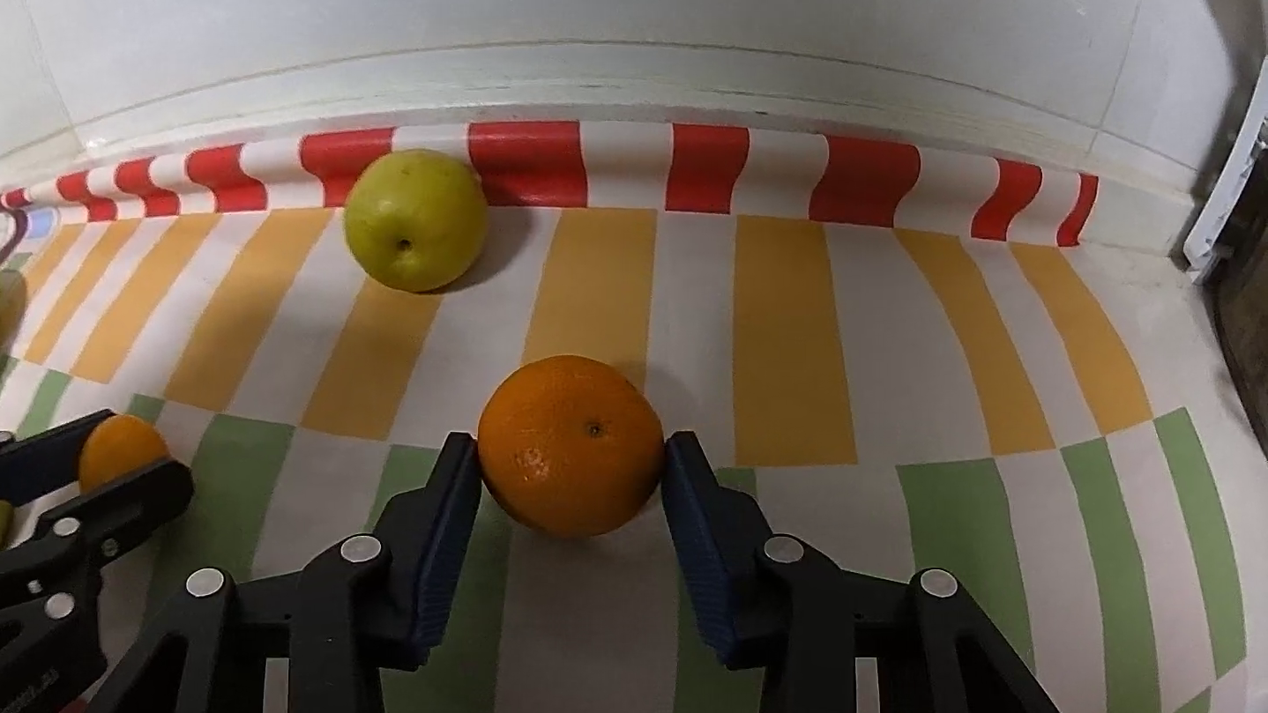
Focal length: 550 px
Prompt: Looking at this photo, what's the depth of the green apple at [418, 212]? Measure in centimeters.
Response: approximately 16.1 cm

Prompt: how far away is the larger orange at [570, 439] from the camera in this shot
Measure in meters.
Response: approximately 0.104 m

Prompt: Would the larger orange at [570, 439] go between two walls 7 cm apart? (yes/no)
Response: yes

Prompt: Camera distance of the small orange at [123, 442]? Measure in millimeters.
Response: approximately 115 mm

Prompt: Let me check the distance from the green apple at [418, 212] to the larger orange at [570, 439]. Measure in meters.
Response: approximately 0.091 m

